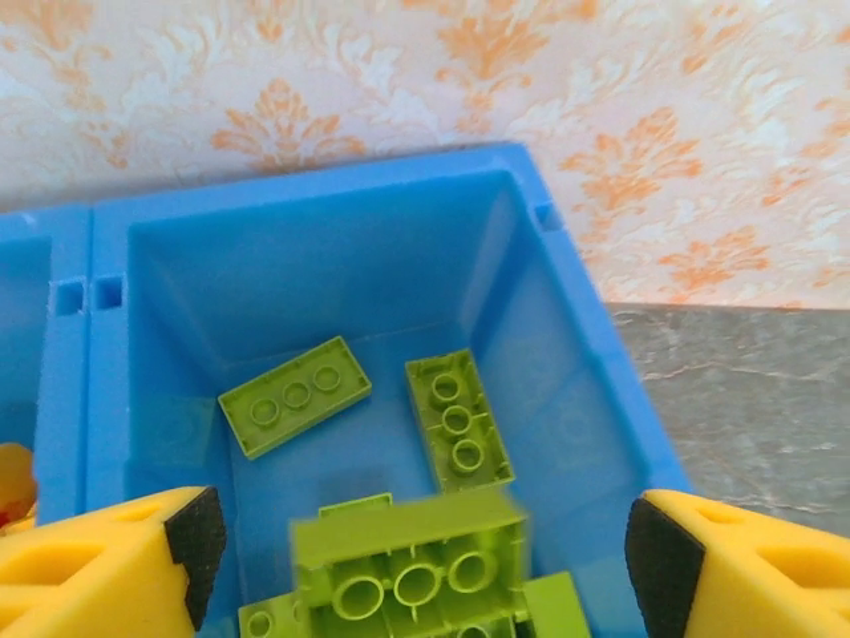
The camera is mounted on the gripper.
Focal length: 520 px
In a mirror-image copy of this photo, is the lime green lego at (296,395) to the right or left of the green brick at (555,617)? right
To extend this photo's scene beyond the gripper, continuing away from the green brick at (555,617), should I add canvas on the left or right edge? left
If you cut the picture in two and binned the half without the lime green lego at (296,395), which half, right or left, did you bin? right
